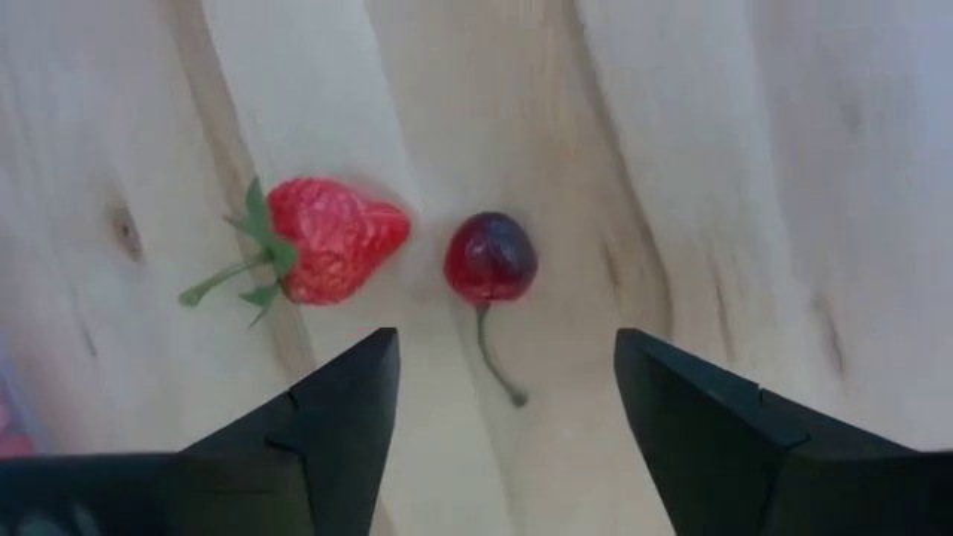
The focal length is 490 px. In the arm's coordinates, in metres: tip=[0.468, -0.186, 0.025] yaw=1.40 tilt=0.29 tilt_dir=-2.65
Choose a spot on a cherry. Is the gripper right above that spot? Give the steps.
Cherry: pixel (492, 258)
Going straight down, the gripper lands at: (528, 322)
Error right in the picture ≈ -0.007 m
Error up in the picture ≈ 0.019 m
Picture right, in the arm's axes = (cos(yaw), sin(yaw)) = (cos(1.40), sin(1.40)) = (0.170, 0.985)
Picture up, in the arm's axes = (-sin(yaw), cos(yaw)) = (-0.985, 0.170)
Move = error right × picture right + error up × picture up = -0.007 × (0.170, 0.985) + 0.019 × (-0.985, 0.170) = (-0.020, -0.004) m
Target = tip + move = (0.468, -0.186) + (-0.020, -0.004) = (0.448, -0.190) m
Distance to move = √((-0.020)² + (-0.004)²) = 0.02040 m
Lined up (within 0.02 m)? 0.02040 ≥ 0.02, so no
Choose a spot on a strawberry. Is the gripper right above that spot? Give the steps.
Strawberry: pixel (335, 240)
Going straight down, the gripper lands at: (528, 322)
Error right in the picture ≈ -0.043 m
Error up in the picture ≈ 0.024 m
Picture right, in the arm's axes = (cos(yaw), sin(yaw)) = (cos(1.40), sin(1.40)) = (0.170, 0.985)
Picture up, in the arm's axes = (-sin(yaw), cos(yaw)) = (-0.985, 0.170)
Move = error right × picture right + error up × picture up = -0.043 × (0.170, 0.985) + 0.024 × (-0.985, 0.170) = (-0.031, -0.038) m
Target = tip + move = (0.468, -0.186) + (-0.031, -0.038) = (0.437, -0.224) m
Distance to move = √((-0.031)² + (-0.038)²) = 0.049 m
Lined up (within 0.02 m)? 0.049 ≥ 0.02, so no
